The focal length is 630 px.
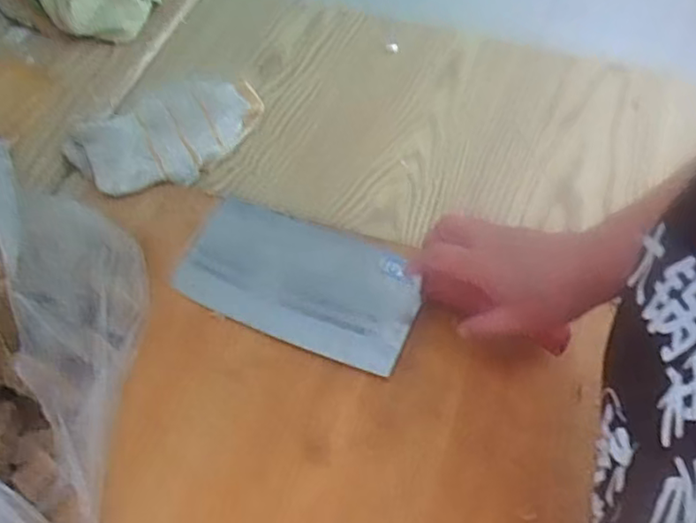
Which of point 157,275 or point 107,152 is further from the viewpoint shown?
point 107,152

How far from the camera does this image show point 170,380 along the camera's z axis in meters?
0.504

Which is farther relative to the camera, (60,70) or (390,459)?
(60,70)

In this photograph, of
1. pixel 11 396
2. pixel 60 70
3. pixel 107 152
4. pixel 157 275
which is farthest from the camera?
pixel 60 70

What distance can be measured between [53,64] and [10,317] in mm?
355

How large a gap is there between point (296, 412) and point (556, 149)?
14.80 inches

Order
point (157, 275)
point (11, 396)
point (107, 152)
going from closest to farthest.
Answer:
point (11, 396) → point (157, 275) → point (107, 152)

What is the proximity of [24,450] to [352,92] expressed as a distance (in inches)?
18.18

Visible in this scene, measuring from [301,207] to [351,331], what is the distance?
15.5cm

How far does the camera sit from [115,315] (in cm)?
50.5

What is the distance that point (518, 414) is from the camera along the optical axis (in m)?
0.477

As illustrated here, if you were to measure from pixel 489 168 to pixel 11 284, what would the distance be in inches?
17.28

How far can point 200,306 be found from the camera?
53.3 centimetres

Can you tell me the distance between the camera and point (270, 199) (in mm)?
611

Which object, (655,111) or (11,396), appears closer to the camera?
(11,396)

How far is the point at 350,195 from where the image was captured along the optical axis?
61.2 cm

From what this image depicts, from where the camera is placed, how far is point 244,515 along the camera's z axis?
0.440m

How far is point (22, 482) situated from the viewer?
0.437 m

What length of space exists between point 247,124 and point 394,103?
15.9 centimetres

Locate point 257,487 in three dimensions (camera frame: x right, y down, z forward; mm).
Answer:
(-65, 161, 450)

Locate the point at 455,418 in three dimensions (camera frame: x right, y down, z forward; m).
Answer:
(0.081, 0.118, 0.474)

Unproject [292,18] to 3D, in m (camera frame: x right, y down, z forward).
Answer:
(-0.064, -0.283, 0.733)

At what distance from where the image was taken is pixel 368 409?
0.479 meters
